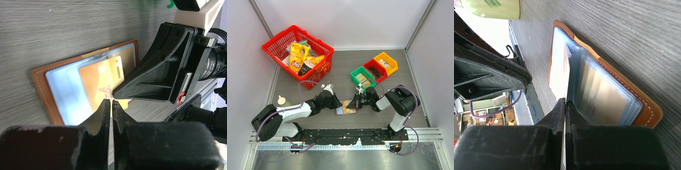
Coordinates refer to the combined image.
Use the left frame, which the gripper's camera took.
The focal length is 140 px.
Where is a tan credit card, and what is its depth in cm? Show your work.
Pixel: (99, 79)
Endpoints: (85, 90), (123, 78)
Size in the image = √((123 − 85)² + (90 − 78)²) = 40 px
Physical size ≈ 5.4 cm
Depth = focal length × physical size ÷ size in the image = 140 × 5.4 ÷ 40 = 18.9 cm
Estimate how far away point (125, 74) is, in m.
0.218
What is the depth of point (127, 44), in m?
0.214
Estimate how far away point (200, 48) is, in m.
0.162
